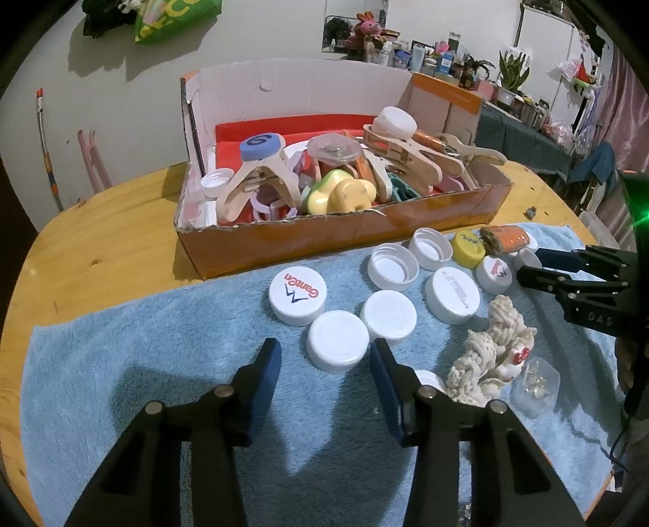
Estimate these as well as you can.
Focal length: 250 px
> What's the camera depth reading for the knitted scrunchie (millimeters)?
about 106 millimeters
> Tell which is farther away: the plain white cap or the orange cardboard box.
the orange cardboard box
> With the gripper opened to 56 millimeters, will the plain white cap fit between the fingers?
yes
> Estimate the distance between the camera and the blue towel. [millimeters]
about 105 millimeters
